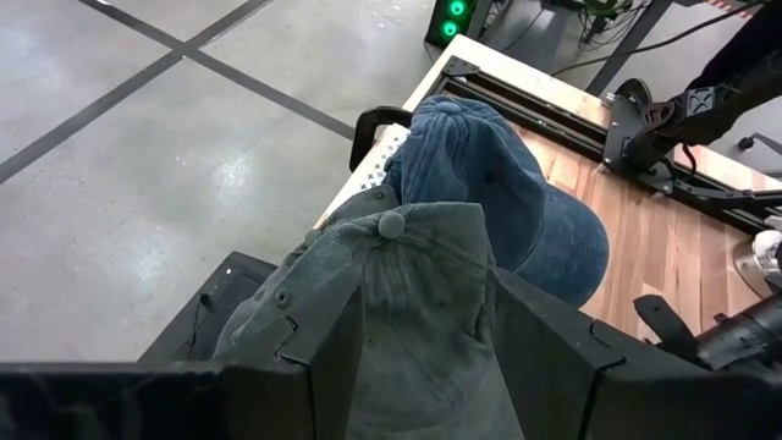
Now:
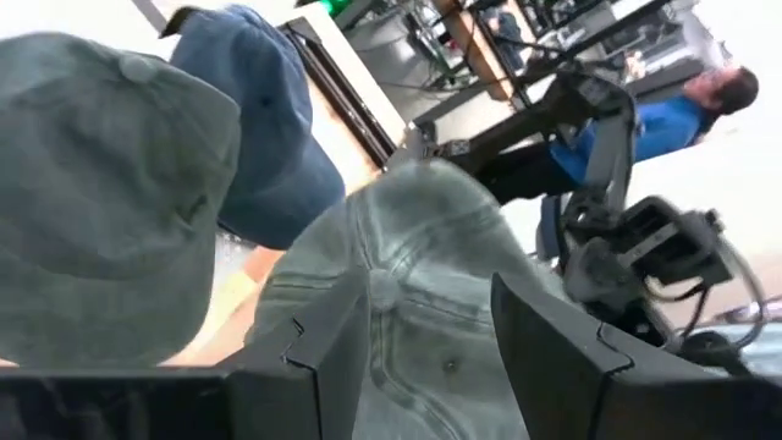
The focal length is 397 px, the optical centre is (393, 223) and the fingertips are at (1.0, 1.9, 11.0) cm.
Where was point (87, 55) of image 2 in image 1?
[353, 235]
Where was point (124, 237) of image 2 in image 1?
[435, 381]
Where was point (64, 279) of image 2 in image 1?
[404, 434]
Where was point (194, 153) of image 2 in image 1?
[461, 272]
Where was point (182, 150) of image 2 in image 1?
[449, 274]
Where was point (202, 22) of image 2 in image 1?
[417, 143]
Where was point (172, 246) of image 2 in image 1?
[478, 370]
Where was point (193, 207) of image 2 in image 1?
[476, 321]
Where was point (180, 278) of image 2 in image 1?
[493, 393]
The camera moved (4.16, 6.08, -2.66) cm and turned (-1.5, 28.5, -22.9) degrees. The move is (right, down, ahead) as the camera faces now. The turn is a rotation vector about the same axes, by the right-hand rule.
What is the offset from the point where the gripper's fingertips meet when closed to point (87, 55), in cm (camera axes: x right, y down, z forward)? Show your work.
In image 1: (353, 235)
Lens distortion: small
Corrected for the turn = (353, 235) rotated by (1.5, -28.5, 22.9) degrees = (129, 161)
Disparity in y = 161 - 55 = 106 px
Pixels from centre = 161 - 223 = -62 px
Depth = (focal length * move down - pixels from centre * move ahead) / disparity = (397 * 6.08 - (-62) * (-2.66)) / 106 = (2413.76 - 164.92) / 106 = 2248.84 / 106 = 21.2 cm
Right of the camera ~ -16.6 cm
Down from the camera ~ -9.0 cm
From the fingertips = (right, down, depth) - fingertips = (-16.6, -9.0, 21.2) - (1.0, 1.9, 11.0) = (-17.6, -10.9, 10.2) cm
If I closed now, would that point be between the fingertips? no
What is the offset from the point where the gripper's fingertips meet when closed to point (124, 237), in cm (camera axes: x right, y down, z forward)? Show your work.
In image 1: (435, 381)
Lens distortion: small
Corrected for the turn = (435, 381) rotated by (1.5, -28.5, 22.9) degrees = (162, 349)
Disparity in y = 349 - 237 = 112 px
Pixels from centre = 349 - 223 = 126 px
Depth = (focal length * move down - pixels from centre * move ahead) / disparity = (397 * 6.08 - 126 * (-2.66)) / 112 = (2413.76 - (-335.16)) / 112 = 2748.92 / 112 = 24.5 cm
Right of the camera ~ -16.9 cm
Down from the camera ~ 0.9 cm
From the fingertips = (right, down, depth) - fingertips = (-16.9, 0.9, 24.5) - (1.0, 1.9, 11.0) = (-17.9, -1.0, 13.5) cm
If I closed now, would that point be between the fingertips? no
